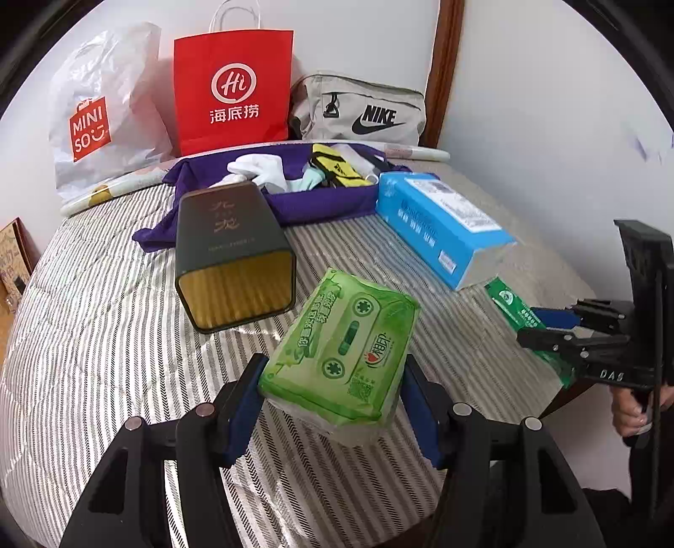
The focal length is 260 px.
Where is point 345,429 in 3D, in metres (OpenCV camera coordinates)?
(0.005, 0.052, 0.090)

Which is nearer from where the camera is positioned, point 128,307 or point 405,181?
point 128,307

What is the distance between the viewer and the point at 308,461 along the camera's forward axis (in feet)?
0.42

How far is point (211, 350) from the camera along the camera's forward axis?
0.17 metres

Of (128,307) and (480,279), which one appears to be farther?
(480,279)

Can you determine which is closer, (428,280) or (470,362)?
(470,362)

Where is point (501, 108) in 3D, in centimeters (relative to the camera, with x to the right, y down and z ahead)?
(45.8, -50.2, 45.5)

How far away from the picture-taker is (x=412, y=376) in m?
0.10

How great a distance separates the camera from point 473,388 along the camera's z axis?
171 mm

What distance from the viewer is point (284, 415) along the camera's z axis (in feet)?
0.48

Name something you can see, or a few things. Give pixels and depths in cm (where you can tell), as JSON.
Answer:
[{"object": "purple cloth tray", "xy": [295, 198], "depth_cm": 26.1}, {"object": "red paper bag", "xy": [234, 89], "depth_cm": 34.1}, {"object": "white Miniso bag", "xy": [97, 114]}, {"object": "grey Nike bag", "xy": [362, 112], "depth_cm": 45.4}, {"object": "dark tin", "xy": [230, 253], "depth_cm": 14.8}, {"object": "striped bed cover", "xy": [105, 337]}]

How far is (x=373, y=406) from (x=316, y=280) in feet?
0.50

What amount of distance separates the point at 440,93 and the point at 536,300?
718mm

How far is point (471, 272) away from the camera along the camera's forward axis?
22.0 cm

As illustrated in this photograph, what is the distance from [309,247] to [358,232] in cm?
6.6

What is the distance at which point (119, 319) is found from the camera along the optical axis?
17.2 cm

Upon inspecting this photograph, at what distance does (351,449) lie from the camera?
13.6 centimetres

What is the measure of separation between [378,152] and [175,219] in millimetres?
369
